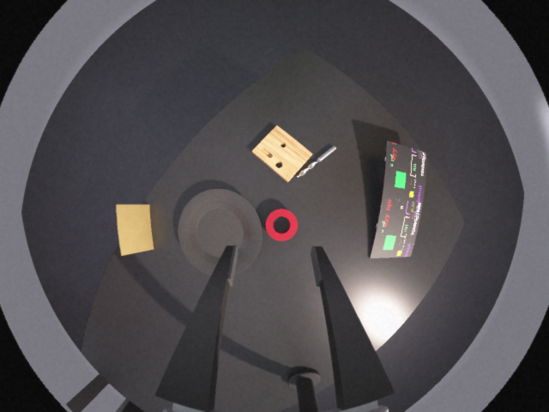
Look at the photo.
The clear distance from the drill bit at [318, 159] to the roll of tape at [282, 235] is 7 cm.
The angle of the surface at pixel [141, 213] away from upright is 19°.
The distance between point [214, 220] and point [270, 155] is 17 cm.
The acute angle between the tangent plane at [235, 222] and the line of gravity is 89°.
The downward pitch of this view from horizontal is 88°.
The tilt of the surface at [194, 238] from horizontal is 23°.
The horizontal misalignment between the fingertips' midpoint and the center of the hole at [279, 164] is 12 cm.
